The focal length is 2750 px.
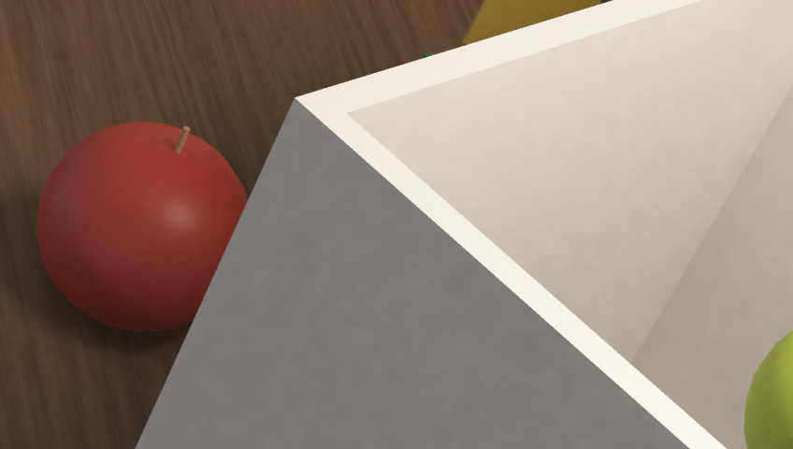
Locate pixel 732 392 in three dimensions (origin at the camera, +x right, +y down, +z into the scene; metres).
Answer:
(0.123, 0.061, 1.006)

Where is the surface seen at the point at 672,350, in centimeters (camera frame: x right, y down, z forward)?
(10.2, 4.7, 101.9)

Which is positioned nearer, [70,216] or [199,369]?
[199,369]

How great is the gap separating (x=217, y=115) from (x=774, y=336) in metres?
0.254

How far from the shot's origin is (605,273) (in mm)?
946

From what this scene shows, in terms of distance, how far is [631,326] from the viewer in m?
1.005

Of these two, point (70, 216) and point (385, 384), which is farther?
point (70, 216)

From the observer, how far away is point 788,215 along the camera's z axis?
0.973 metres

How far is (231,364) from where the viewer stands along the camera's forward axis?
75.1 cm

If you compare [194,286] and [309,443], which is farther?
[194,286]

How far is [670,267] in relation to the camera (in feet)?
3.257

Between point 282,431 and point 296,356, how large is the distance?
0.023 meters

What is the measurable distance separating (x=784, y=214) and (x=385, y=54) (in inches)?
10.69

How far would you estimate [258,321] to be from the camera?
2.431 feet

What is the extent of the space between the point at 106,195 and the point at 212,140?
160mm

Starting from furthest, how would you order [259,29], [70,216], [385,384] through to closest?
[259,29] > [70,216] > [385,384]

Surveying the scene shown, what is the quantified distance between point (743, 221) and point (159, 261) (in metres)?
0.211

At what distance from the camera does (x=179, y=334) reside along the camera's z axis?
0.988 meters

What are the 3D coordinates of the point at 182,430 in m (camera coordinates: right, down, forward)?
(-0.060, 0.058, 0.770)

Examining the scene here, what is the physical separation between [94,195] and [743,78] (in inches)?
8.78

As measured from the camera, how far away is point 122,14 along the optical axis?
1.139m

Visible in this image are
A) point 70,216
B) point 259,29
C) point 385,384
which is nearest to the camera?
point 385,384

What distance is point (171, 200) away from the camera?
0.937 metres
